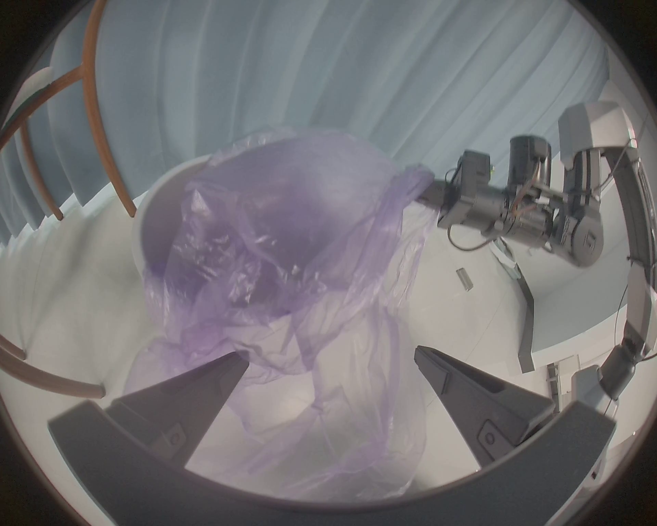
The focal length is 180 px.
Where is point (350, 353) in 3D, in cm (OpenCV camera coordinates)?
(4.4, 18.8, 34.5)

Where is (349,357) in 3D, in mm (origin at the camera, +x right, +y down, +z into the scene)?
(41, 195, 340)

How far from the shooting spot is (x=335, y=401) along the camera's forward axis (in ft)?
0.946

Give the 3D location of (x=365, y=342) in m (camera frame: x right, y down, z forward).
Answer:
(0.081, 0.177, 0.372)

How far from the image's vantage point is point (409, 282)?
0.538m

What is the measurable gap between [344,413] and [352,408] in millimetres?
20

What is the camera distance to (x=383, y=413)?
11.91 inches

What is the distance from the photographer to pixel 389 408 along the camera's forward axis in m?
0.312

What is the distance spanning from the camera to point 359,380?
0.324 metres

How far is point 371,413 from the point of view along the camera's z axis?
0.297 metres

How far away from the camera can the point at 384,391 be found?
329mm

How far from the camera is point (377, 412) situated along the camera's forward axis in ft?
0.987

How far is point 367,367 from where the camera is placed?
34.5 cm

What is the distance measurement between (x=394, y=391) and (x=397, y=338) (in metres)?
0.131
